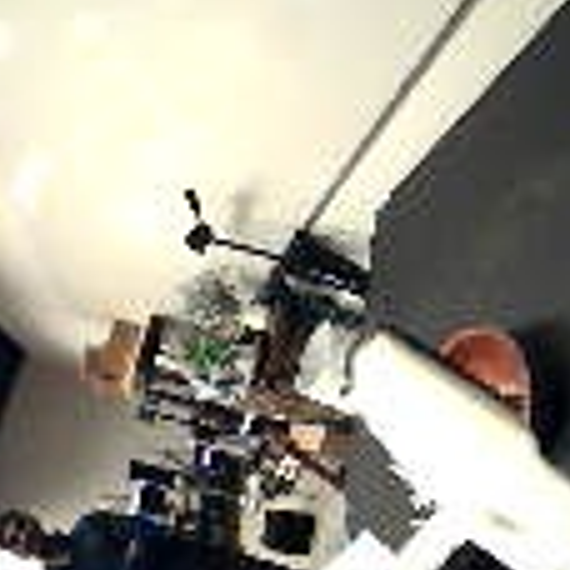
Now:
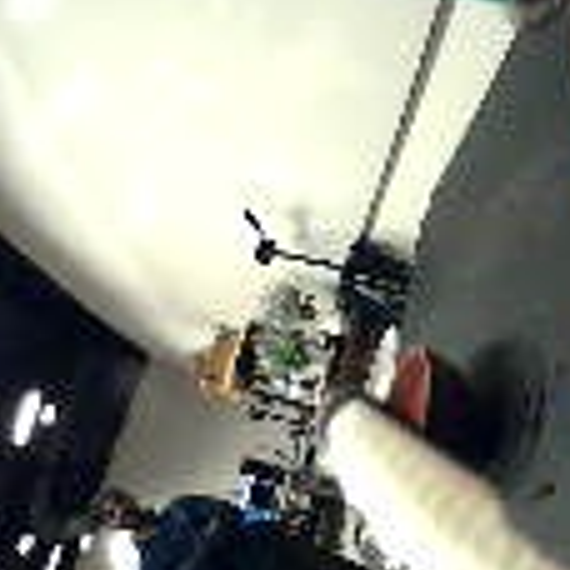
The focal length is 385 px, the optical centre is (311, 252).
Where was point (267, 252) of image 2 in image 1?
[199, 239]
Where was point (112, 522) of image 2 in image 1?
[17, 547]
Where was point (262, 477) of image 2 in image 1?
[155, 481]
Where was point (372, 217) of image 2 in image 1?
[318, 212]
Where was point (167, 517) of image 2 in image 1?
[79, 539]
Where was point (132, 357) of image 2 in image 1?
[7, 354]
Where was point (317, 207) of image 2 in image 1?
[271, 192]
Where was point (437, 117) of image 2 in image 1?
[414, 123]
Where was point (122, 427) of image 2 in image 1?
out of view
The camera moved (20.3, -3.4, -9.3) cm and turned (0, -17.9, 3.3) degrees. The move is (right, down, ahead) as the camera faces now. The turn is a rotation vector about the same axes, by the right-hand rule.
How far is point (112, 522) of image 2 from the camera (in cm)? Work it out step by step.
In image 1: (17, 547)
Lens distortion: too large to triangulate
Depth ≈ 144.5 cm
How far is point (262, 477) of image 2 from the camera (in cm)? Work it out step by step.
In image 1: (155, 481)
Lens distortion: too large to triangulate
Depth ≈ 443.8 cm
